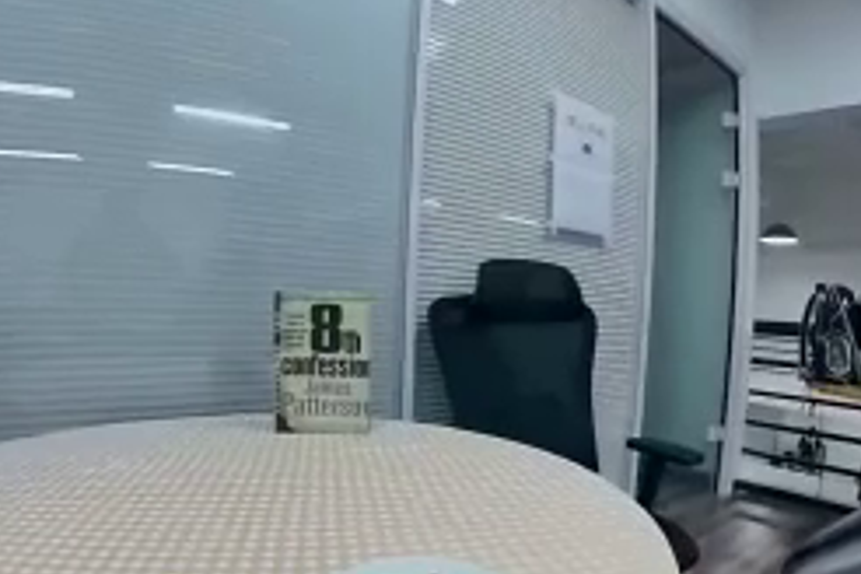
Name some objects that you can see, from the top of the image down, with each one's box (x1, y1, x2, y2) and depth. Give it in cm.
- white paper sheet: [550, 91, 612, 242]; 173.9 cm
- black office chair: [427, 259, 704, 570]; 142.5 cm

